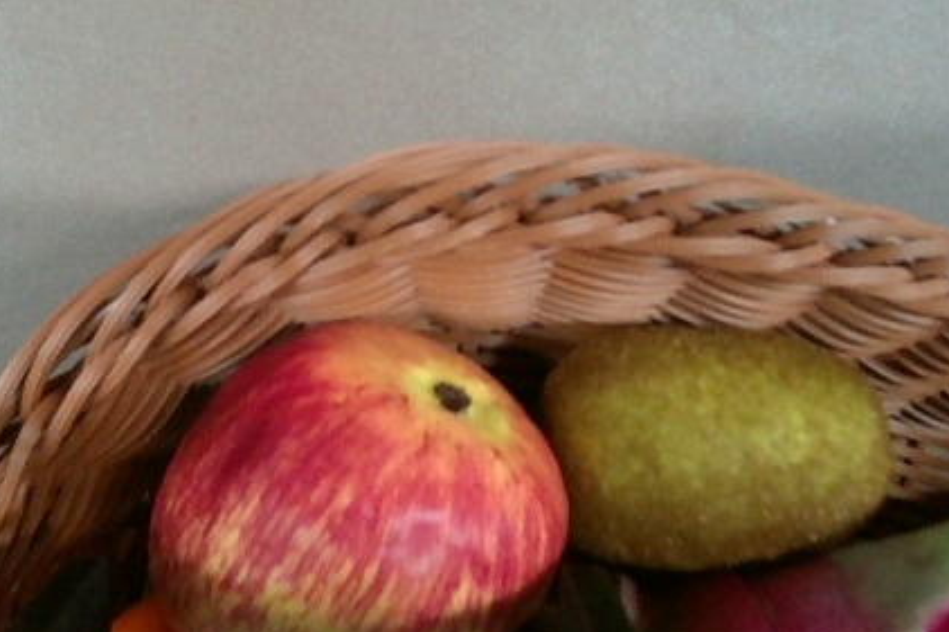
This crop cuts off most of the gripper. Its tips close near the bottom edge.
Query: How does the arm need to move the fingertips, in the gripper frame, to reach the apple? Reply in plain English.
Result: Should be 6 millimetres to the right, 30 millimetres up and 31 millimetres back.
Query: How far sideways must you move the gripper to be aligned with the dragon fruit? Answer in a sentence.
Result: I'd say 99 millimetres to the right.
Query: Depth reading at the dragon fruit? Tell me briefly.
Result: Approximately 140 millimetres.
